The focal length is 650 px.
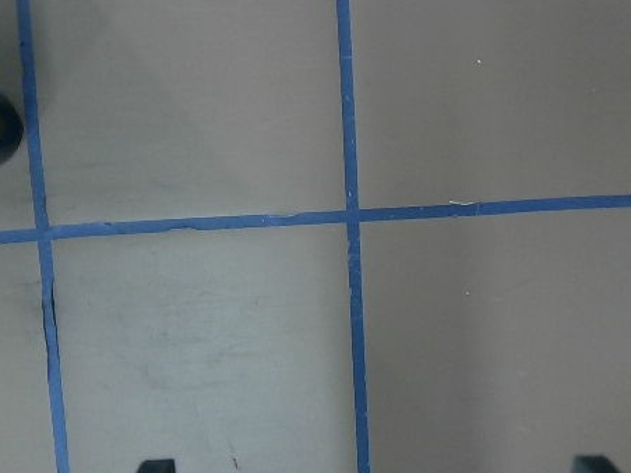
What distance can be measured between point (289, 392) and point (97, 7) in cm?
33.3

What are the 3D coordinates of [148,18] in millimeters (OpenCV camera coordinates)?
(-127, -165, 493)

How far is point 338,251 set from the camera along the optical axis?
0.509 metres

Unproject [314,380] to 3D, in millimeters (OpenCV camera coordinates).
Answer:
(-1, 115, 516)

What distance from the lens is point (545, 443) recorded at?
522 millimetres

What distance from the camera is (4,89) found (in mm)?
497

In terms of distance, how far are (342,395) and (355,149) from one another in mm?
195

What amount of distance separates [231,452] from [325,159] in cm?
24.6

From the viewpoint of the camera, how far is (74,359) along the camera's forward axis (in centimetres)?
51.3

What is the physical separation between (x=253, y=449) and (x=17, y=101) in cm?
32.9

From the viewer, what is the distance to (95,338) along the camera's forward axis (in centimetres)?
51.2

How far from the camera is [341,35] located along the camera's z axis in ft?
1.627

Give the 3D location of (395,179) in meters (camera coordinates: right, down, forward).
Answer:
(0.063, -0.045, 0.505)

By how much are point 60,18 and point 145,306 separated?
0.229 m

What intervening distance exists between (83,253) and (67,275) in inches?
0.85

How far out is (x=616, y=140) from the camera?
50.4 centimetres

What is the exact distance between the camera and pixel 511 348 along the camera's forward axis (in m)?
0.516

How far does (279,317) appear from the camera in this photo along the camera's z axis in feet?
1.680
